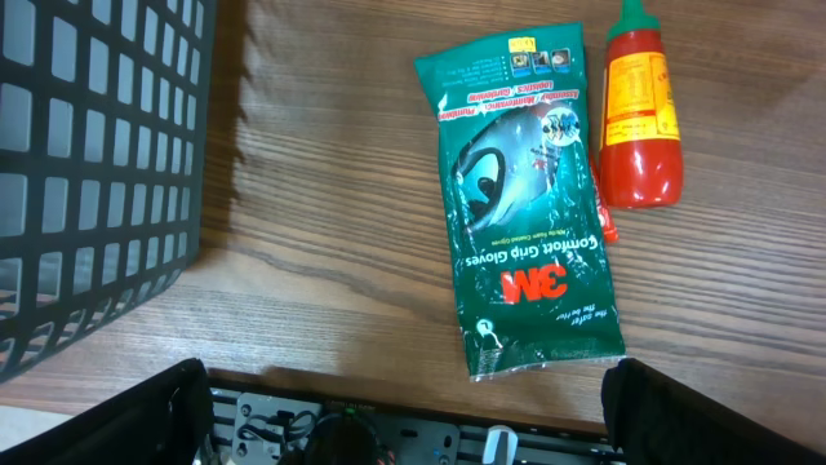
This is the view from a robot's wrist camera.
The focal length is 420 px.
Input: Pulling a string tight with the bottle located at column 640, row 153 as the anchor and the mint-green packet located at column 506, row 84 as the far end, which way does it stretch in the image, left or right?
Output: left
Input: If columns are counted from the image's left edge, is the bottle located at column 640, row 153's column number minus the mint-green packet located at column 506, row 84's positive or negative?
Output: positive
